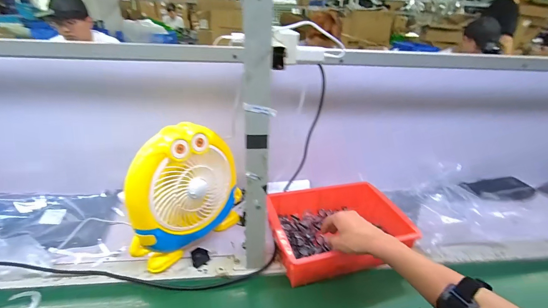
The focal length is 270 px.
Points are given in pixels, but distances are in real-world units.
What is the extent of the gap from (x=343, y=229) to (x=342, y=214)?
3.3 centimetres

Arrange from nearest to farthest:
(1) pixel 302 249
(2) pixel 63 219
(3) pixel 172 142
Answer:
(3) pixel 172 142
(1) pixel 302 249
(2) pixel 63 219

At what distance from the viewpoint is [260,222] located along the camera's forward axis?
493mm

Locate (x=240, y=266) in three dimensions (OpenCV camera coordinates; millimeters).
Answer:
(-69, 234, 556)

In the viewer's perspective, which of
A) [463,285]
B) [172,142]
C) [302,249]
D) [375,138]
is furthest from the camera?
[375,138]

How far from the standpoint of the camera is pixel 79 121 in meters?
0.926

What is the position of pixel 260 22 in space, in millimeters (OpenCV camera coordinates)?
(-17, -168, 343)

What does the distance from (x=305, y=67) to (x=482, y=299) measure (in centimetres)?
47.5

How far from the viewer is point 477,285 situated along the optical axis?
0.345 meters

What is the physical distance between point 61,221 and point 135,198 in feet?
1.088

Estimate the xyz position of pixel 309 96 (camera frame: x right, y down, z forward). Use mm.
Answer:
(78, -127, 592)

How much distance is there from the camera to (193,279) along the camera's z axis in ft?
1.733

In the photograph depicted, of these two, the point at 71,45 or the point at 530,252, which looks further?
the point at 71,45

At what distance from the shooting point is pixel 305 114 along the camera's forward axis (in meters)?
0.612

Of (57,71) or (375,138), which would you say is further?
(375,138)

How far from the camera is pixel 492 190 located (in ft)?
2.800

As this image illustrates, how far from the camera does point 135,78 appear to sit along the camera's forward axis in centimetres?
100.4

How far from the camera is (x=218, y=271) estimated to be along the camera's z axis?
0.544 meters

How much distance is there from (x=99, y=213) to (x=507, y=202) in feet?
3.860

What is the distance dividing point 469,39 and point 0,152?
8.089 ft

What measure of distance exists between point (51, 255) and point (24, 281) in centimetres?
5.5

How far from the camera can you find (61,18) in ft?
4.226

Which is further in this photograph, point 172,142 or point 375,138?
point 375,138
